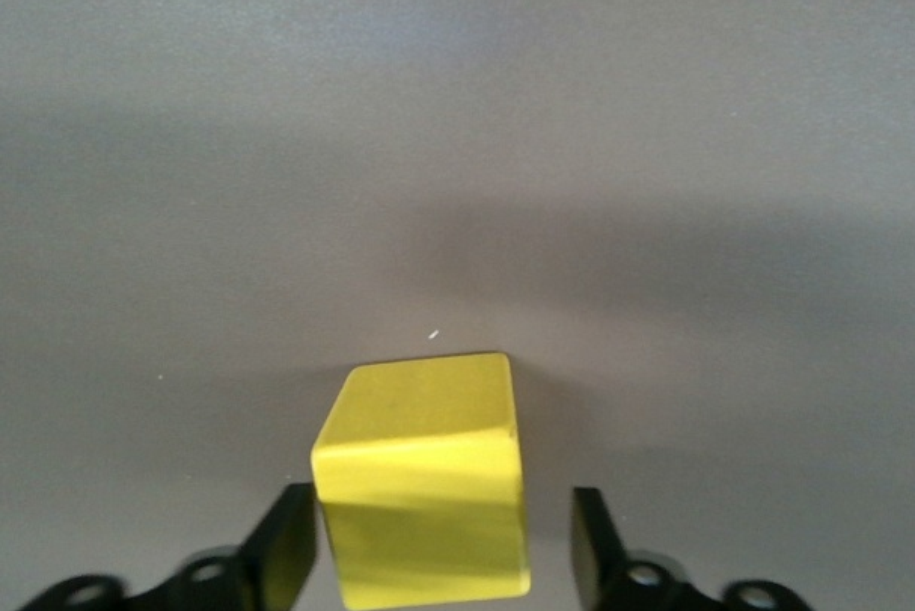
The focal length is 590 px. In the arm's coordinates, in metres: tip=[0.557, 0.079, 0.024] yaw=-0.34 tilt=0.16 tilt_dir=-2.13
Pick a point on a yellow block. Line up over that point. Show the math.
Yellow block: pixel (424, 480)
Where the gripper would land: (447, 513)
Offset right in the image ≈ -0.004 m
Offset up in the image ≈ 0.022 m
Image right, in the arm's axes = (cos(yaw), sin(yaw)) = (cos(-0.34), sin(-0.34)) = (0.943, -0.333)
Image up, in the arm's axes = (-sin(yaw), cos(yaw)) = (0.333, 0.943)
Move = offset right × image right + offset up × image up = -0.004 × (0.943, -0.333) + 0.022 × (0.333, 0.943) = (0.004, 0.022) m
New position = tip + move = (0.557, 0.079) + (0.004, 0.022) = (0.561, 0.101) m
Distance to move = √(0.004² + 0.022²) = 0.022 m
Lined up before the move (within 0.02 m)? 0.022 ≥ 0.02, so no
